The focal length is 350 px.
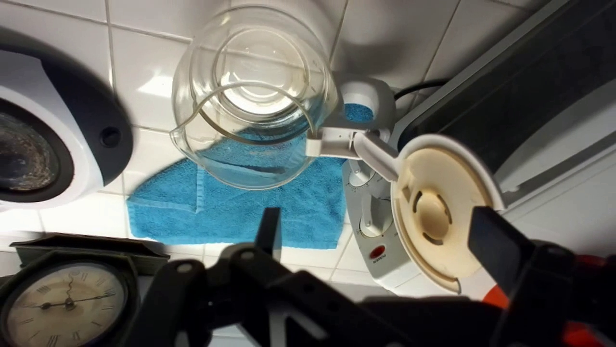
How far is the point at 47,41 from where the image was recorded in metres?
0.350

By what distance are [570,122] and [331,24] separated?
0.230 meters

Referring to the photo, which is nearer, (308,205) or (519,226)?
(519,226)

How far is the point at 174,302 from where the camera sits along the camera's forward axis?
9.3 centimetres

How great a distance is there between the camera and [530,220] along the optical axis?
27.0 centimetres

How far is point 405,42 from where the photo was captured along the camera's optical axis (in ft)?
1.234

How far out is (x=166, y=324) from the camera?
86mm

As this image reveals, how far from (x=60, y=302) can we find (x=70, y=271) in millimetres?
44

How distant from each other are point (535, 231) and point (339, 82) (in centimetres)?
21.4

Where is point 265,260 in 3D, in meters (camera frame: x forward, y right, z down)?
(0.114, -0.015, 0.027)

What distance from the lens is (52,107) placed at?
1.113 feet

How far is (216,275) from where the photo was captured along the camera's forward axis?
11.4 cm

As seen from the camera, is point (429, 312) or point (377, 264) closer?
point (429, 312)

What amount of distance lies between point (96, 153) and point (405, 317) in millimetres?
389

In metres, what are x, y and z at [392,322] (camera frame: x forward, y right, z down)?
(0.087, 0.020, 0.036)

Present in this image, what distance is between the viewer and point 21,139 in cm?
35.7

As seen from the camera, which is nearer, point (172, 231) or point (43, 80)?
point (43, 80)
